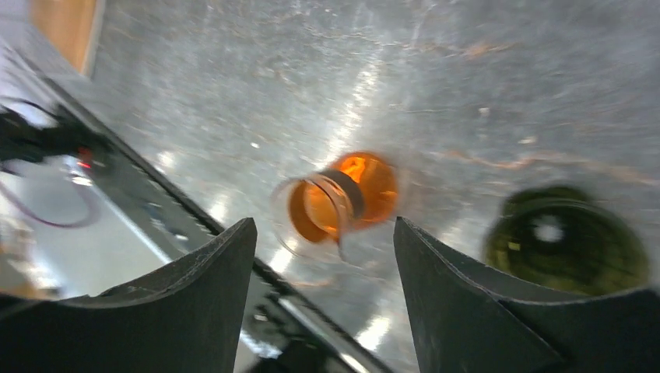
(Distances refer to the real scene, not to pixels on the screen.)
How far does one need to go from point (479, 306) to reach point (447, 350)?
26 millimetres

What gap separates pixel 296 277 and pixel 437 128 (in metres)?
0.28

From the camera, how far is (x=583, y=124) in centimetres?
28.6

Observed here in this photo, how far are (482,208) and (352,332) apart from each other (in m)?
0.24

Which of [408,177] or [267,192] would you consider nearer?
[408,177]

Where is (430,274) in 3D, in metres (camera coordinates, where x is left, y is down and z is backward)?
(-0.030, 0.026, -0.098)

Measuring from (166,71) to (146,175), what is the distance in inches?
7.54

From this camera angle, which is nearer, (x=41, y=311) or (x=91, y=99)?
(x=41, y=311)

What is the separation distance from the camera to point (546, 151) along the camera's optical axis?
0.30 meters

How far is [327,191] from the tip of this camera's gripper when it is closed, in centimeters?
13.7

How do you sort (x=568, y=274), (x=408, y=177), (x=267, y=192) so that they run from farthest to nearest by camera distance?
(x=267, y=192) → (x=408, y=177) → (x=568, y=274)

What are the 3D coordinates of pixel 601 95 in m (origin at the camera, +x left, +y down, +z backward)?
(-0.227, -0.077, -0.276)

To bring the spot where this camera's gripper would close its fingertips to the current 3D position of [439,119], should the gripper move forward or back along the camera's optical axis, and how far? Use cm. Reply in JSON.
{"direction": "forward", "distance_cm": 19.2}

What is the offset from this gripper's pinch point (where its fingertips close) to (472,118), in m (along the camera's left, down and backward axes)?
(-0.143, -0.085, -0.176)

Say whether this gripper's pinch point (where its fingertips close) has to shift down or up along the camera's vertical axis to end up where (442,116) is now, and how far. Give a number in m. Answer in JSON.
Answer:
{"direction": "up", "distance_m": 0.090}

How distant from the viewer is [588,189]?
0.961ft

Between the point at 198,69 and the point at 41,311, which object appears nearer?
the point at 41,311

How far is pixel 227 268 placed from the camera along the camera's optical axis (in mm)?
108

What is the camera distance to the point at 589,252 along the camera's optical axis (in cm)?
28.8

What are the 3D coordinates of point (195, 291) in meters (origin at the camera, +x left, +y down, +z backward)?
(0.033, 0.025, -0.082)

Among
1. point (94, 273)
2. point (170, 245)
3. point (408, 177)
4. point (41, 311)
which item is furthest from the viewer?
point (94, 273)

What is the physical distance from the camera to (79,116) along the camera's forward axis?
0.66 m

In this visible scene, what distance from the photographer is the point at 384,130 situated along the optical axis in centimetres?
37.1

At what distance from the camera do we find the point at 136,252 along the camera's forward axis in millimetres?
656

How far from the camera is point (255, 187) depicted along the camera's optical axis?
478 mm

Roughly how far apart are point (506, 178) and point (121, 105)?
2.028 ft

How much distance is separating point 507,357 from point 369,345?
0.42 meters
